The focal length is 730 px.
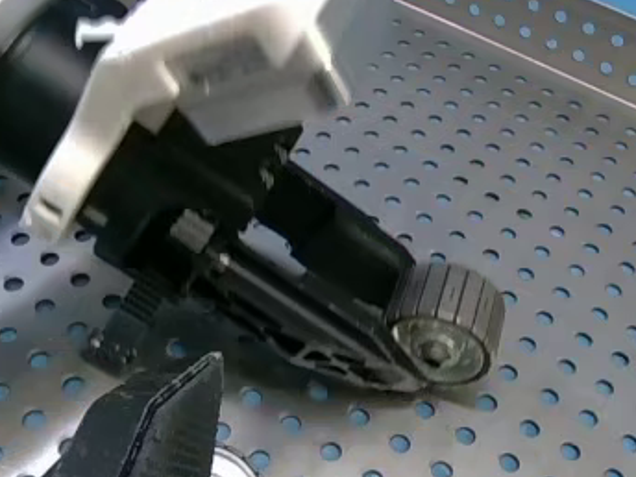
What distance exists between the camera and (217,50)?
0.14 metres

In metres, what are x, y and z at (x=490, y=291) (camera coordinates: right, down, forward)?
(0.055, 0.017, 0.228)

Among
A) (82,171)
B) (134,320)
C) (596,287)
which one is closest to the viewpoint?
(82,171)

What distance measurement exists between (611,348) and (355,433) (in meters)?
0.10

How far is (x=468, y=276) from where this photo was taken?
8.90 inches

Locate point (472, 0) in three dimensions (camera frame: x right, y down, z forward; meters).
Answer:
(0.082, -0.126, 0.394)

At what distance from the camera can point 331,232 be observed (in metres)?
0.23

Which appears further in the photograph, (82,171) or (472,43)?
(472,43)

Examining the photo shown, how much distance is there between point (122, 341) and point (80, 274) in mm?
50

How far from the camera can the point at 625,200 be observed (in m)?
0.31

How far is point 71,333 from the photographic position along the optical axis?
0.782 feet

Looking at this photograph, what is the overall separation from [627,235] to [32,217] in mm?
229

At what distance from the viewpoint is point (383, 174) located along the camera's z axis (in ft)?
1.01

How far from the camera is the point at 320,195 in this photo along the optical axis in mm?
220

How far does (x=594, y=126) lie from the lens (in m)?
0.35

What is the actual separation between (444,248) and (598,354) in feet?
0.23

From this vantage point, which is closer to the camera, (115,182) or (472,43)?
(115,182)

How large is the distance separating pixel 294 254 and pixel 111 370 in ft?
0.23

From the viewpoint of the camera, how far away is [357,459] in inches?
8.53

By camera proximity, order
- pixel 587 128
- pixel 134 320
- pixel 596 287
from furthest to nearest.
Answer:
pixel 587 128 → pixel 596 287 → pixel 134 320

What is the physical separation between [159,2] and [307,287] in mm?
97

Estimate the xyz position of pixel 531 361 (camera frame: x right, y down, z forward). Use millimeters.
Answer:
(74, 42, 247)
